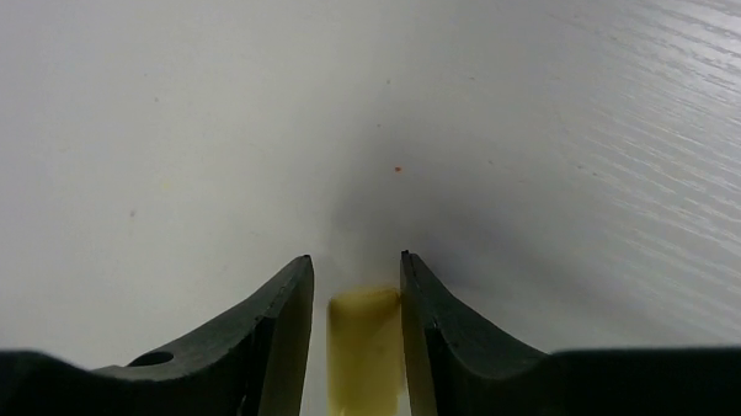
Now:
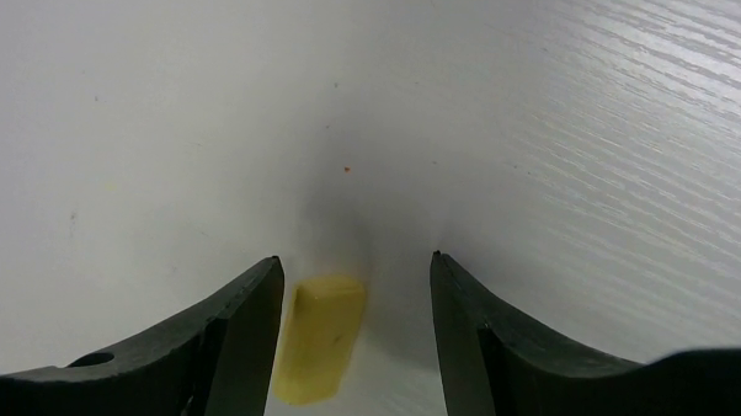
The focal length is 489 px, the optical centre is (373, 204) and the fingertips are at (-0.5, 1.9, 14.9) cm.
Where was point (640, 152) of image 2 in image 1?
[725, 150]
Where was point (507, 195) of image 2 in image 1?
[571, 198]
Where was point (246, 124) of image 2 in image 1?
[299, 124]
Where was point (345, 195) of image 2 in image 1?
[394, 196]
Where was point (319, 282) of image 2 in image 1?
[361, 289]
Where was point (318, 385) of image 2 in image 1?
[370, 406]
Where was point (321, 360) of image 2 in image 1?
[369, 375]
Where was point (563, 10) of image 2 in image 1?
out of view
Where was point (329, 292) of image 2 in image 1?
[366, 298]
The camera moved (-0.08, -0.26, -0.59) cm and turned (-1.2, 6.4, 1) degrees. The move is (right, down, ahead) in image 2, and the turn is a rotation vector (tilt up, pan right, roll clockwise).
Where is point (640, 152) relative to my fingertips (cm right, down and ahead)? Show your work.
Match in image 1: (725, 150)
Lens distortion: small, but the parallax is too slight for a reliable depth
Estimated depth ≈ 12.9 cm
Right of the camera = (x − centre x) × depth ÷ focal length = (640 − 373) × 12.9 ÷ 489 = 7.0 cm
Down from the camera = (y − centre y) × depth ÷ focal length = (152 − 204) × 12.9 ÷ 489 = -1.4 cm
From the fingertips = (right, down, depth) − fingertips = (7.0, -1.4, 12.9) − (-0.5, 1.9, 14.9) = (7.5, -3.3, -2.0) cm
Between the fingers? no
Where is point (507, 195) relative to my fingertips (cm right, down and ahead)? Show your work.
Match in image 1: (571, 198)
Lens distortion: small, but the parallax is too slight for a reliable depth
Estimated depth ≈ 14.1 cm
Right of the camera = (x − centre x) × depth ÷ focal length = (507 − 373) × 14.1 ÷ 489 = 3.9 cm
Down from the camera = (y − centre y) × depth ÷ focal length = (195 − 204) × 14.1 ÷ 489 = -0.3 cm
From the fingertips = (right, down, depth) − fingertips = (3.9, -0.3, 14.1) − (-0.5, 1.9, 14.9) = (4.4, -2.2, -0.8) cm
Between the fingers? no
